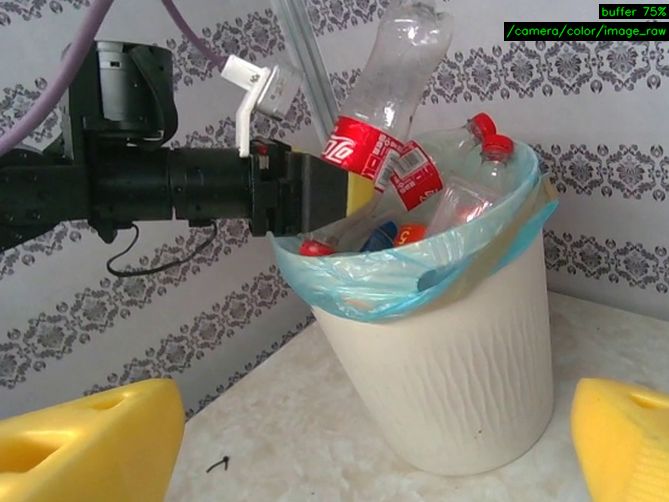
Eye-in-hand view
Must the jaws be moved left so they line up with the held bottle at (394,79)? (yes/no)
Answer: No
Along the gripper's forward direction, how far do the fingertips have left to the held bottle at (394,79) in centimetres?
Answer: 34.6
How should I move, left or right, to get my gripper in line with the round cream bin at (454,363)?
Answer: right
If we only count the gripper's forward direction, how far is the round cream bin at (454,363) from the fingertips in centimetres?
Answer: 25.9
